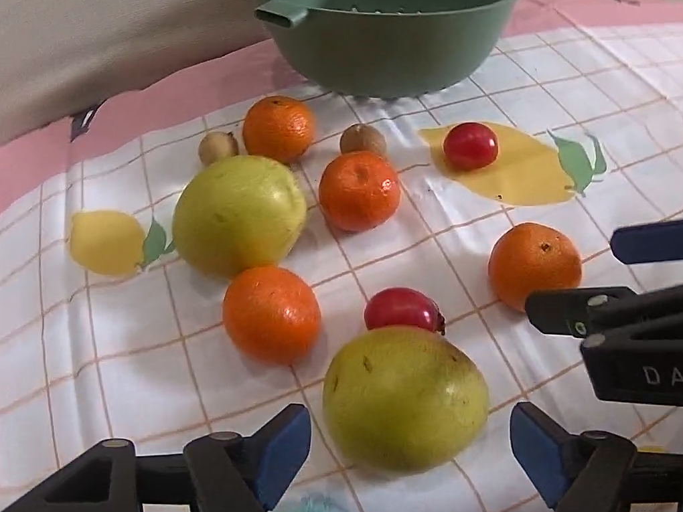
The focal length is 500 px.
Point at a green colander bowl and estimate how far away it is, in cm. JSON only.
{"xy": [388, 21], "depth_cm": 24.3}
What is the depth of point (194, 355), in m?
0.234
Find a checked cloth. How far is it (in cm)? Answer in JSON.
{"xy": [641, 128], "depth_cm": 33.3}
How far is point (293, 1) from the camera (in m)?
0.346
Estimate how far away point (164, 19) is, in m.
0.351
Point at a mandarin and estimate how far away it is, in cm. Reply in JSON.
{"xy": [535, 264], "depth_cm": 23.3}
